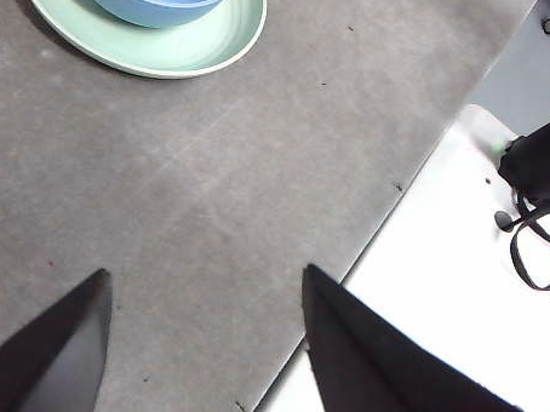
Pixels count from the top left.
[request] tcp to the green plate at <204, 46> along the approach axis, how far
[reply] ~33.3cm.
